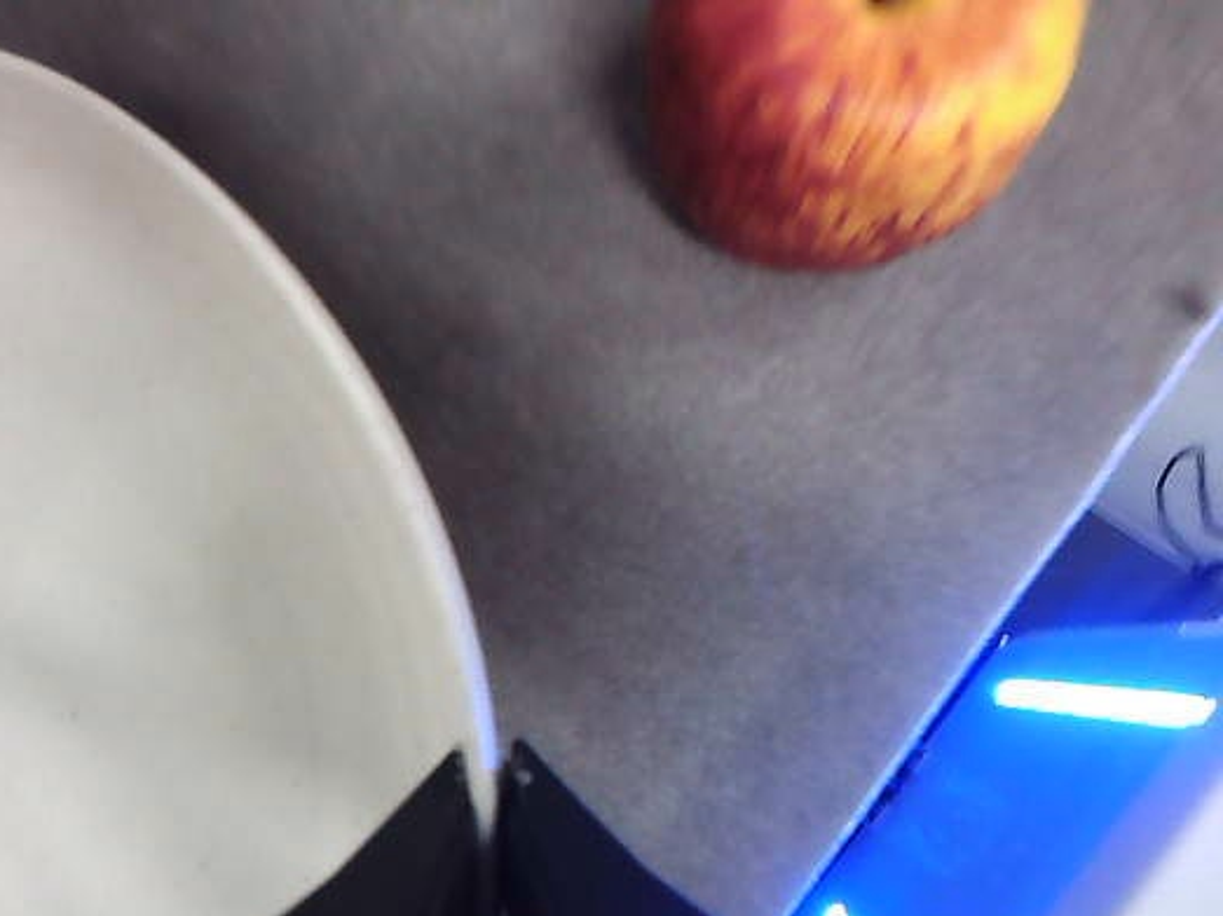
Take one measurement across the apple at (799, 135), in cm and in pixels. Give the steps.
Physical size ~ 6.4 cm
Endpoints: (650, 135), (1036, 135)
Apparent size = 1036 - 650 = 386 px
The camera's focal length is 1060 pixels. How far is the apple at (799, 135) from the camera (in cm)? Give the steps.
Distance from the camera = focal length * physical size / apparent size = 1060 * 6.4 / 386 = 17.6 cm
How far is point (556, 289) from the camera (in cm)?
22.7
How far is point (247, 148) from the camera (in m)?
0.240
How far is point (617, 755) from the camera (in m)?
0.225
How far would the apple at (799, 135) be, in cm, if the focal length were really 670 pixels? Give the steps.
Distance from the camera = focal length * physical size / apparent size = 670 * 6.4 / 386 = 11.1 cm
